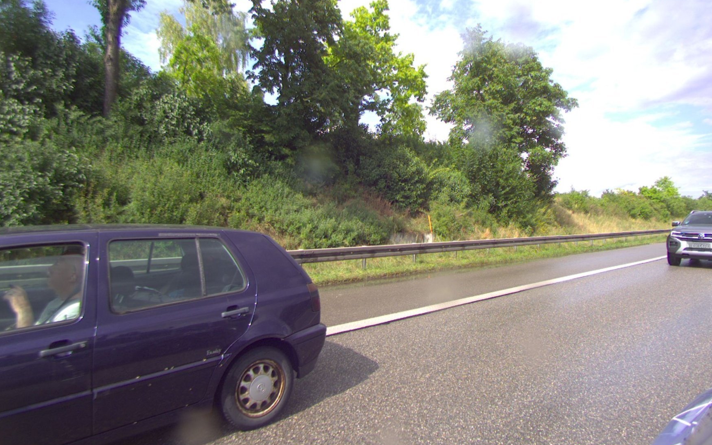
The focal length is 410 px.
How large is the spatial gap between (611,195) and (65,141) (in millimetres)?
58376

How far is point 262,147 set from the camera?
15.5 metres

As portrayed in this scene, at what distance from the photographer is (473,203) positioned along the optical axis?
21169 millimetres

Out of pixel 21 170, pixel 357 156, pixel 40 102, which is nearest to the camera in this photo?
pixel 21 170

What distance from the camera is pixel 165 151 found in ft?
42.3

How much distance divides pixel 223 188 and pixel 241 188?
0.71 m

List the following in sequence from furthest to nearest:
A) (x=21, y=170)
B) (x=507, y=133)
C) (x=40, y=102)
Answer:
(x=507, y=133) > (x=40, y=102) > (x=21, y=170)

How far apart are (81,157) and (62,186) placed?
127cm

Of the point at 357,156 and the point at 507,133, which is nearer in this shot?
the point at 357,156

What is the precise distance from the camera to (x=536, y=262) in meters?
13.2

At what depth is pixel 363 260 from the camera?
35.5ft

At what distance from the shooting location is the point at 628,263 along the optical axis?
43.2 feet

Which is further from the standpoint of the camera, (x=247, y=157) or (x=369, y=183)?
(x=369, y=183)

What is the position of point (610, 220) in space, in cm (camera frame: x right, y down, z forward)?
(2747, -22, 4346)

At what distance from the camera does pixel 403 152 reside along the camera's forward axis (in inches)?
737

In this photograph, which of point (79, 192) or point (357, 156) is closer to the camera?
point (79, 192)

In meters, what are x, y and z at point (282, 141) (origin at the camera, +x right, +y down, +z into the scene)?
(-2.82, -2.99, 15.66)

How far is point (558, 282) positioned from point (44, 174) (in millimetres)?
12005

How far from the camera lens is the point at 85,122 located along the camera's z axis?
12048 mm

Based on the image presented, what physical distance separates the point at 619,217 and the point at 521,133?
2765 centimetres

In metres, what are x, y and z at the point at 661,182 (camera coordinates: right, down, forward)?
(55.53, -7.09, 73.15)

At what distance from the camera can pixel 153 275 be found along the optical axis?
12.3ft

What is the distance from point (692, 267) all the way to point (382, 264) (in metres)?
9.30
